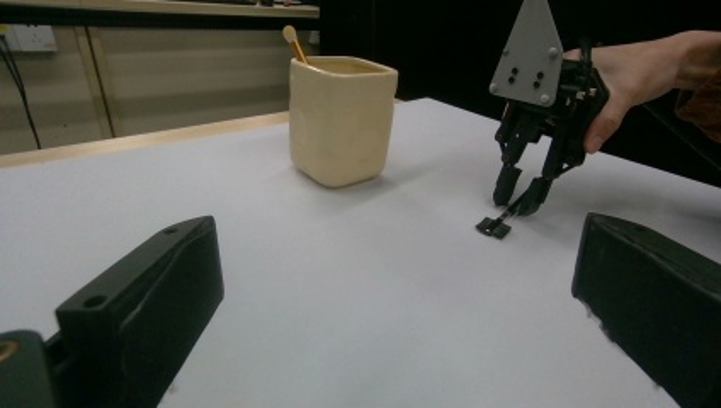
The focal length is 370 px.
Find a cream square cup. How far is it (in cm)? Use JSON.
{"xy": [344, 87], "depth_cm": 30.8}
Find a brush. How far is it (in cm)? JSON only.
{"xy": [289, 28], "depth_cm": 33.3}
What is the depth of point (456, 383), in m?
0.19
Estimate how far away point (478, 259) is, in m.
0.29
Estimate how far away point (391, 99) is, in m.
0.35
